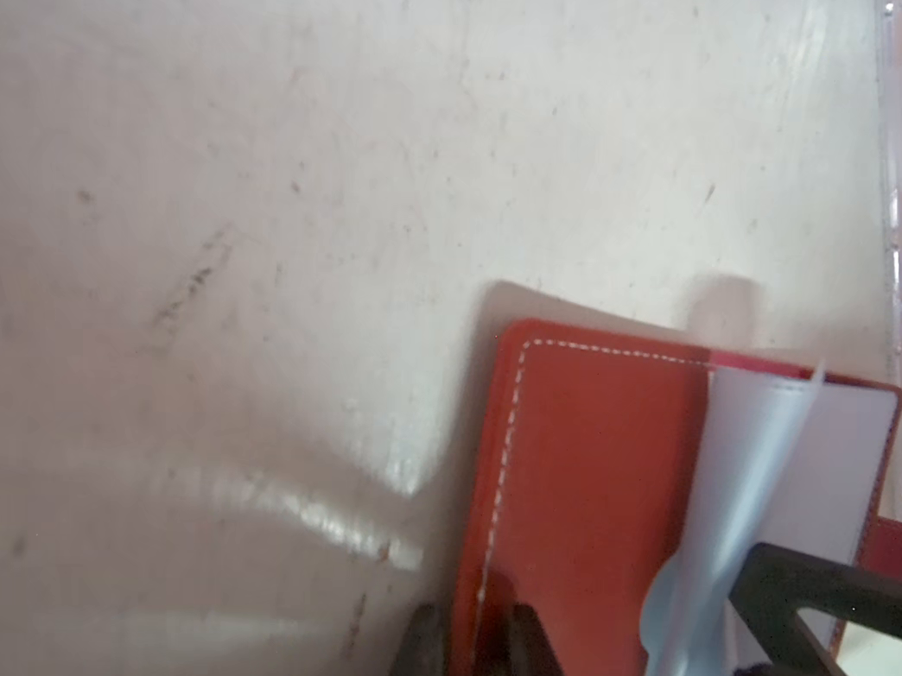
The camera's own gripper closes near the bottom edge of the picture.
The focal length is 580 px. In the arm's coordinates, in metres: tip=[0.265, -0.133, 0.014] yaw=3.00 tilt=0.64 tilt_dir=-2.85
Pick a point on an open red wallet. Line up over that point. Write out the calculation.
Open red wallet: pixel (592, 450)
Going straight down, the gripper lands at: (471, 647)
Offset right in the picture ≈ 0.025 m
Offset up in the picture ≈ 0.027 m
Picture right, in the arm's axes = (cos(yaw), sin(yaw)) = (cos(3.00), sin(3.00)) = (-0.990, 0.141)
Picture up, in the arm's axes = (-sin(yaw), cos(yaw)) = (-0.141, -0.990)
Move = offset right * picture right + offset up * picture up = 0.025 * (-0.990, 0.141) + 0.027 * (-0.141, -0.990) = (-0.029, -0.023) m
Target = tip + move = (0.265, -0.133) + (-0.029, -0.023) = (0.236, -0.156) m
Length of the move = sqrt((-0.029)^2 + (-0.023)^2) = 0.037 m
Lined up already (within 0.02 m)? 0.037 >= 0.02, so no
